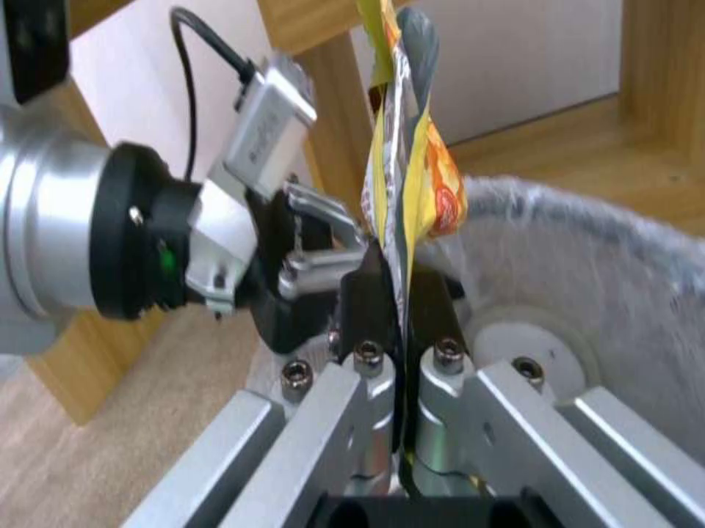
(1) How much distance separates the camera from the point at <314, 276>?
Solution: It's 7.6in away.
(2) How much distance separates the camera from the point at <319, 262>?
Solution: It's 7.8in away.
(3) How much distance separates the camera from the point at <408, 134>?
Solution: It's 4.7in away.
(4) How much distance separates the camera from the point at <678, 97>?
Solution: It's 22.8in away.
